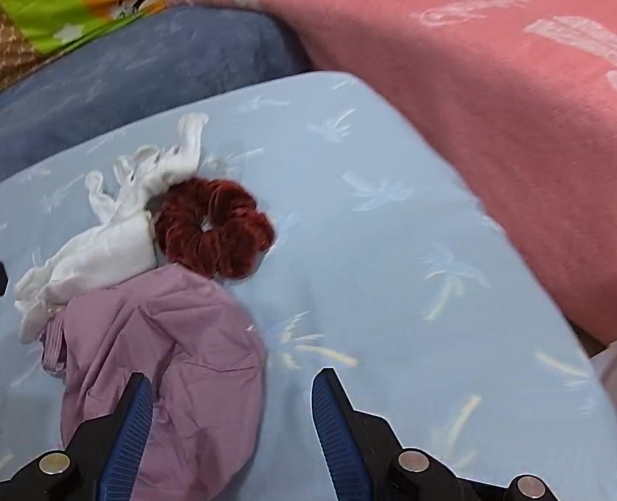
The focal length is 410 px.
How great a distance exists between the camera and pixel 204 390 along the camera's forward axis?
16.7 centimetres

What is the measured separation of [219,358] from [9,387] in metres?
0.15

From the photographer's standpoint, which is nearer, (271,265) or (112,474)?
(112,474)

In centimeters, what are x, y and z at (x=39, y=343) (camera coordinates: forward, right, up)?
(22.3, -17.2, -5.9)

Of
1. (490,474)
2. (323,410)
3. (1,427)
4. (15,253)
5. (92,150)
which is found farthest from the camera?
(92,150)

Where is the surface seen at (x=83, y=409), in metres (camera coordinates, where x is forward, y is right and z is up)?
(0.166, -0.105, -0.076)

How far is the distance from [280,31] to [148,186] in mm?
503

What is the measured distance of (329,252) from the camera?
0.807 feet

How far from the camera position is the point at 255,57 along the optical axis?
2.043 ft

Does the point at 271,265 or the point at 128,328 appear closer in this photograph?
the point at 128,328

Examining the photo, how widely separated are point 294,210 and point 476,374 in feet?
0.50

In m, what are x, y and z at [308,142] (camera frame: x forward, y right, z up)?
(0.325, 0.002, 0.086)

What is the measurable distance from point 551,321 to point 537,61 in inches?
9.96

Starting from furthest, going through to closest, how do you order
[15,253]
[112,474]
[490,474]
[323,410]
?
1. [15,253]
2. [490,474]
3. [323,410]
4. [112,474]

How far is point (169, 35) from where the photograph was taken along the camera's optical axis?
0.65 m

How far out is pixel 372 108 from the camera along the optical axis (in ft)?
1.16

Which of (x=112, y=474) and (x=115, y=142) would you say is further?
(x=115, y=142)

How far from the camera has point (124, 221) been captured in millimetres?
234

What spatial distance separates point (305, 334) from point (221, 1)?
72.2 centimetres

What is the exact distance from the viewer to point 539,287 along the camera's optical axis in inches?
8.55

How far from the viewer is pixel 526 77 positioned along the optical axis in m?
0.32

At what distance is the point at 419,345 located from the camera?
199 mm

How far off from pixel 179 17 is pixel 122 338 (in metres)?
0.77
